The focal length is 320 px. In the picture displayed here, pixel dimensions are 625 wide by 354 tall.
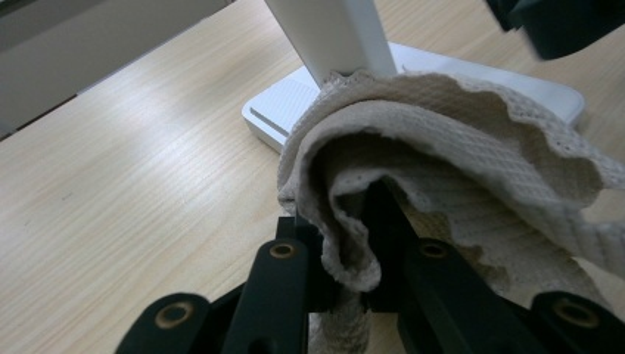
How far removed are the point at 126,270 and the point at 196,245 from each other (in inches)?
1.78

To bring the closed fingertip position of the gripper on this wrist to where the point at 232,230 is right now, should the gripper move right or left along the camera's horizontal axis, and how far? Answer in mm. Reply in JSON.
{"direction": "left", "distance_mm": 55}

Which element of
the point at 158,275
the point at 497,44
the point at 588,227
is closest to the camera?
the point at 588,227

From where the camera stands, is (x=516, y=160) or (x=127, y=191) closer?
(x=516, y=160)

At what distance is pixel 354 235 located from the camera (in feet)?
0.24

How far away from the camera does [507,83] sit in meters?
0.18

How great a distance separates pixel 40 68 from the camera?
4.036 feet

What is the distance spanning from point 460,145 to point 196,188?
18.2cm

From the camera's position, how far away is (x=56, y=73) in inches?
49.98

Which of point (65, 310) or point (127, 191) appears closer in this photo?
point (65, 310)

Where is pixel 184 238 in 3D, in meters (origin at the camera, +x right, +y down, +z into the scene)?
(-0.075, 0.036, 0.189)

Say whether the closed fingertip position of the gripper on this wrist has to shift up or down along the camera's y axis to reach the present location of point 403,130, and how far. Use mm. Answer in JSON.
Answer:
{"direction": "up", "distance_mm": 18}

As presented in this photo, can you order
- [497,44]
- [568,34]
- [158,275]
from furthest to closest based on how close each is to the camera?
1. [497,44]
2. [158,275]
3. [568,34]

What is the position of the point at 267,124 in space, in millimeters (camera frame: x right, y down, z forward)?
(-29, -34, 207)

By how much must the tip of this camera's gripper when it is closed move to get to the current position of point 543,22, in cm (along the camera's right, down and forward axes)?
(7.9, -6.7, 0.8)

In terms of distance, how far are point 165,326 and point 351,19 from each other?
0.07 metres

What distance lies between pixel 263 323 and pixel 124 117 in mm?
333

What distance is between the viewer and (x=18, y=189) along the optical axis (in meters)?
0.28

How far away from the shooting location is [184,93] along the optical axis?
0.31m

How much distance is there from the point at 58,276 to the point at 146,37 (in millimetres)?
1500

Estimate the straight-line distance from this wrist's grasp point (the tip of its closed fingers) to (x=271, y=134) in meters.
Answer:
0.10

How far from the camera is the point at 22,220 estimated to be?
0.820 ft

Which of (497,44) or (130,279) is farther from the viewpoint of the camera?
(497,44)

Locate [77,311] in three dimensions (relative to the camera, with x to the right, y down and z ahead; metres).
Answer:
(-0.130, 0.074, 0.176)

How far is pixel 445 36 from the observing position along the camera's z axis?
0.816ft

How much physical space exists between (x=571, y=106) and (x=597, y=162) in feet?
0.37

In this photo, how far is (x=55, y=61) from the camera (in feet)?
4.09
